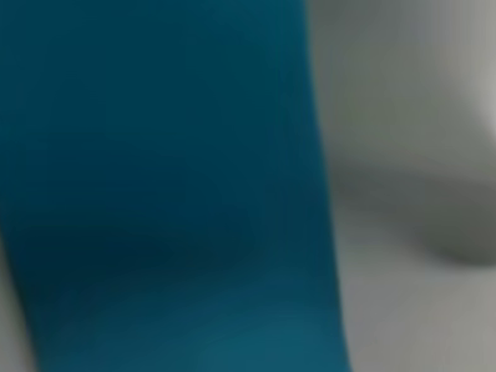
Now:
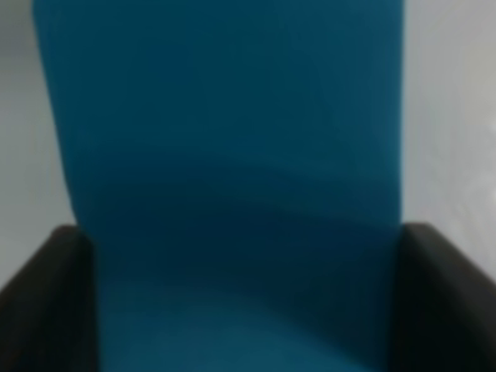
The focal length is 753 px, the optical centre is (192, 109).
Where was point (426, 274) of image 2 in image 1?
on the gripper
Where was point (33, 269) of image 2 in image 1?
on the gripper
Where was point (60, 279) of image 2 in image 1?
on the gripper
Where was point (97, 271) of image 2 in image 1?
on the gripper
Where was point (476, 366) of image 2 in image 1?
on the gripper
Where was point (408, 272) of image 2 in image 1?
on the gripper
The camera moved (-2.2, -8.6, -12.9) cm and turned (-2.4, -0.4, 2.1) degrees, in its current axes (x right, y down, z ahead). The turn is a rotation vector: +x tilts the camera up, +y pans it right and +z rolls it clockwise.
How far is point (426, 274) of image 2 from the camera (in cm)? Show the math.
Match in image 1: it moves with the camera, so can't triangulate
Depth by eye ≈ 10.2 cm
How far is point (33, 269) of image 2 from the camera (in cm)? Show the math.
Match in image 1: it moves with the camera, so can't triangulate
Depth by eye ≈ 10.5 cm
